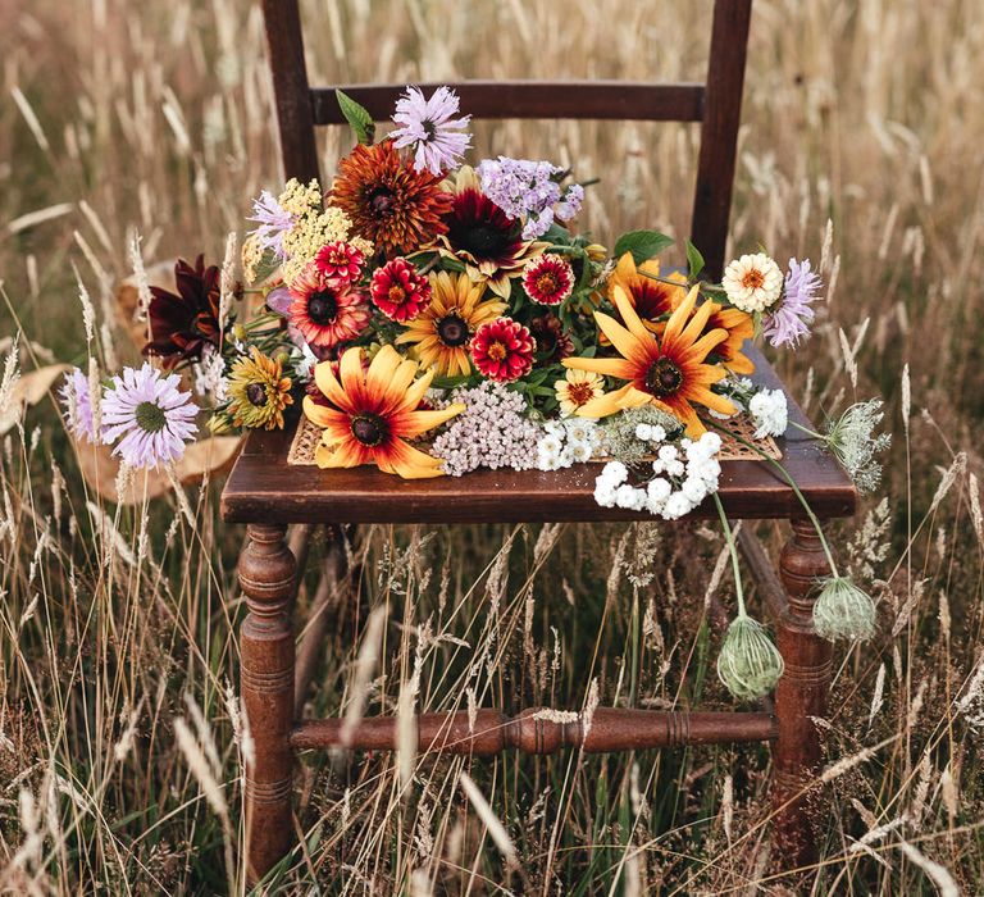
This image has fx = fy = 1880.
[request] Is it the chair back slat at (531,100) or the wooden chair leg at (267,696) that's closer to the camera?
[reply] wooden chair leg
[request] How far does the floral bouquet at (474,344) sit from the wooden chair leg at (267,696)? Answer in inches. Just the number.
[reply] 10.8
[request] Estimate the real-world distance between the chair seat at (509,486) and the chair stretcher rung at (541,731). Answer in inches. Just the number.
[reply] 7.6
[request] How far is the chair stretcher rung at (541,731) from where the picture was taken? Answer in inches. Just the number.
[reply] 49.8
[request] What distance separates the chair seat at (509,486) from the camera? Answer in inches. Just the number.
[reply] 46.2
[request] Please verify whether the lens is less than 80 inches from the floral bouquet at (474,344). Yes or no?
[reply] Yes
[request] Is the separation between the point at (429,324) and the camera under 100 inches? Yes or no?
[reply] Yes
